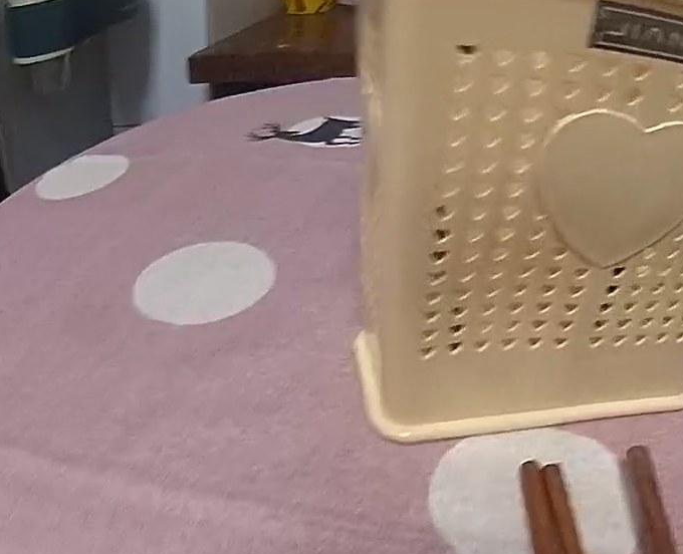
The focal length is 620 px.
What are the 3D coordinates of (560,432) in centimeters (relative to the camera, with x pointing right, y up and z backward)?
(7.8, -5.4, -20.5)

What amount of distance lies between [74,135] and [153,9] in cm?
19.5

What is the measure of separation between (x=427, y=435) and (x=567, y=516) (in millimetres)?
56

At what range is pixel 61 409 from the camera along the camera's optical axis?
22.6 centimetres

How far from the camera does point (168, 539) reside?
0.176 metres

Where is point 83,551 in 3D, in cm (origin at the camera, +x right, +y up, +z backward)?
(-8.8, -8.1, -17.3)

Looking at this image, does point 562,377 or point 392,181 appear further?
point 562,377

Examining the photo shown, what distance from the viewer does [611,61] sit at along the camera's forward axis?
13.4 cm

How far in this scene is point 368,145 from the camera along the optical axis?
6.81 inches

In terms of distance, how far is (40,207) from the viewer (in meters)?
0.385

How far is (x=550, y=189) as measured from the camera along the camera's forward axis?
6.06 inches

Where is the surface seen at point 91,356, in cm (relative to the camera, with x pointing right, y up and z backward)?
(-11.0, -2.8, -25.3)

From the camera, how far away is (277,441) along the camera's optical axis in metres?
0.208

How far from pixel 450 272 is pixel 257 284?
13.8cm

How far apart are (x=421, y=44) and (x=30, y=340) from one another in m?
0.224

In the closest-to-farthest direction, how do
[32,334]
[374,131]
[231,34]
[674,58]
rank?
[674,58] < [374,131] < [32,334] < [231,34]

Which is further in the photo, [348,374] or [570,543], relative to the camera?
[348,374]

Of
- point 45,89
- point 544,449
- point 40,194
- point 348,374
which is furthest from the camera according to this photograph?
point 45,89

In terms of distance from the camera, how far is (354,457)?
20.0 cm

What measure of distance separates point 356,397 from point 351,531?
0.190ft

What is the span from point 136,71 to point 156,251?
61.5cm

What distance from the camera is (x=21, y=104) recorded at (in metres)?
0.659

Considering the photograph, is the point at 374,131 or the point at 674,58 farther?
the point at 374,131
